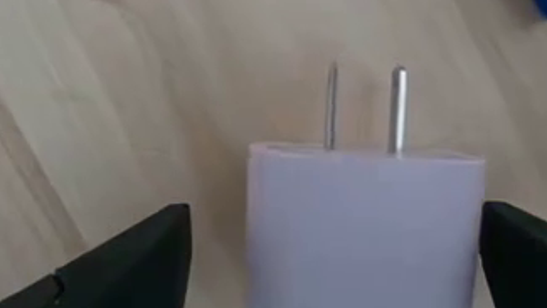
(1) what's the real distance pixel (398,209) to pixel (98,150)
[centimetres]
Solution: Best guess: 6.2 centimetres.
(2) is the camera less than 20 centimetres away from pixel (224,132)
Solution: yes
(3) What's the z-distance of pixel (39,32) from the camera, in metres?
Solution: About 0.111 metres from the camera.
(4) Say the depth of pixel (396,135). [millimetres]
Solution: Close to 111 millimetres.
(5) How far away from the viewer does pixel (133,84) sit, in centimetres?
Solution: Maybe 11.3 centimetres.
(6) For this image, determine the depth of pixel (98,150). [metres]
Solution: It's 0.114 metres away.
